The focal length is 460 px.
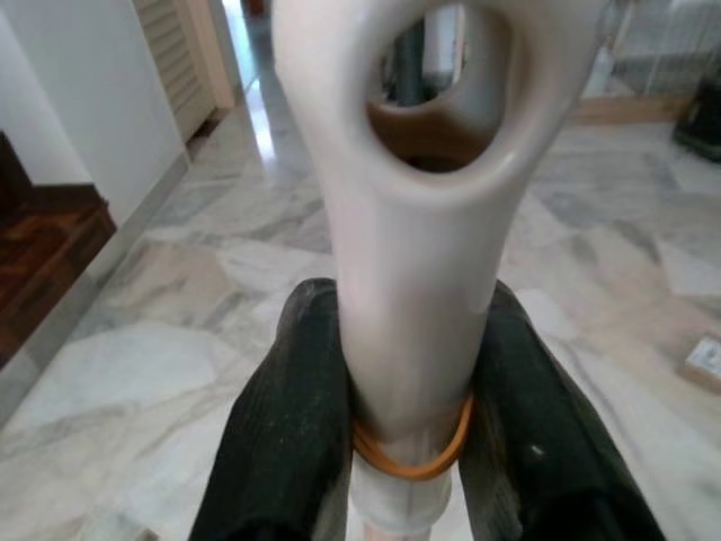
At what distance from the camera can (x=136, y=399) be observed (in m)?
1.014

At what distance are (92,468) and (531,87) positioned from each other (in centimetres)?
108.9

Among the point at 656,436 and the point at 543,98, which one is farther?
the point at 656,436

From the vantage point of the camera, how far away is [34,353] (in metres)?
1.079

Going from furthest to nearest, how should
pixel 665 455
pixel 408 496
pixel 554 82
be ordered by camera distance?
pixel 665 455 → pixel 408 496 → pixel 554 82

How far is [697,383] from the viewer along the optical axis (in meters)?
0.925

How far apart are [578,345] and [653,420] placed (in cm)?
20.3

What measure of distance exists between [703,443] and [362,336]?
104.4 centimetres

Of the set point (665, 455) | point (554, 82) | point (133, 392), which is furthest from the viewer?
point (133, 392)

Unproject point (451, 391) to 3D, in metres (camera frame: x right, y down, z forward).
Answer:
(0.012, 0.018, 0.066)

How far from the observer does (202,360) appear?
1.084m

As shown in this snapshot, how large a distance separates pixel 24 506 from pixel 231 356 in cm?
45.9

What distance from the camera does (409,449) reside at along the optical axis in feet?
0.235

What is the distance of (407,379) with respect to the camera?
6.3 cm

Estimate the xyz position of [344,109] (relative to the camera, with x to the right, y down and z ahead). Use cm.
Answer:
(-0.3, -2.3, 6.5)

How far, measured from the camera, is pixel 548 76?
0.065 meters

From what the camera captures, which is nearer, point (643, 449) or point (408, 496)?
point (408, 496)

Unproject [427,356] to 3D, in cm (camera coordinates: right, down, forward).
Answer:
(0.8, 1.2, 6.1)

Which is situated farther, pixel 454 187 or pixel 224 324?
pixel 224 324

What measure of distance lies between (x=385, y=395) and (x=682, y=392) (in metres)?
1.080

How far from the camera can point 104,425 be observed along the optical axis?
38.22 inches

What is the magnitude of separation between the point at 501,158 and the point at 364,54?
0.026m

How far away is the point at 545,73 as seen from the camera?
0.213ft
